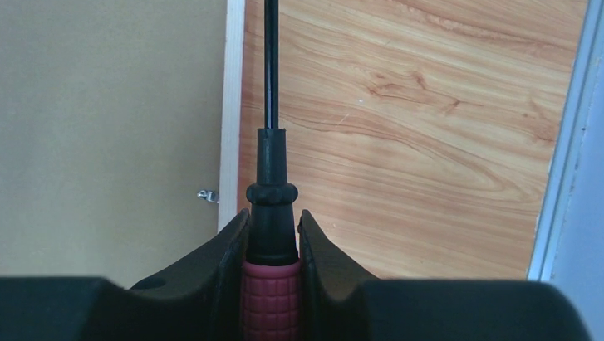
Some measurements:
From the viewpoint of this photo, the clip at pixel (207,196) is 0.29m away.
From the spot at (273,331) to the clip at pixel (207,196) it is 0.20m.
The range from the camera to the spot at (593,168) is 0.35m.
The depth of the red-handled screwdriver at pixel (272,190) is 0.11m.
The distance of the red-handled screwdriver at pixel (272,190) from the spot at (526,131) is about 0.31m.
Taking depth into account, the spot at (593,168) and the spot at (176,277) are 0.42m apart.
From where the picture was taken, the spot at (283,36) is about 0.31m away.
